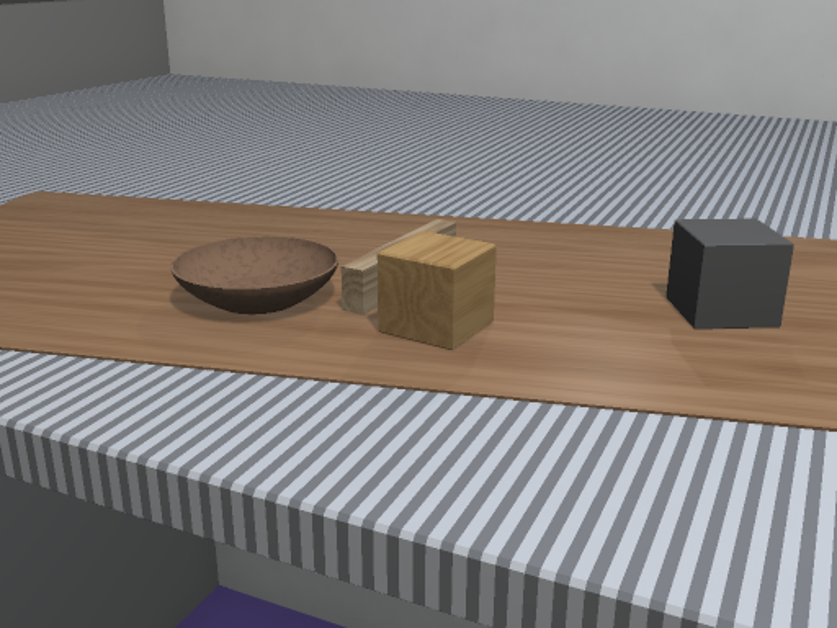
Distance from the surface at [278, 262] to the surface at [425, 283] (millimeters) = 128 mm
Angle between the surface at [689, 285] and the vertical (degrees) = 0°
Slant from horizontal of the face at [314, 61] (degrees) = 90°
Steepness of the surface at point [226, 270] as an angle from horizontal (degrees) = 38°
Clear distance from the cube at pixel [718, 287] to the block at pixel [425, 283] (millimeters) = 99 mm
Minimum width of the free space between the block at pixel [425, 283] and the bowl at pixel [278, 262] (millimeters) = 37 mm
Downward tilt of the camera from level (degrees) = 22°
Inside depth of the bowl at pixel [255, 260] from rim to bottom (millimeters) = 18 mm
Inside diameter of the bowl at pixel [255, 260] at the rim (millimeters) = 85 mm
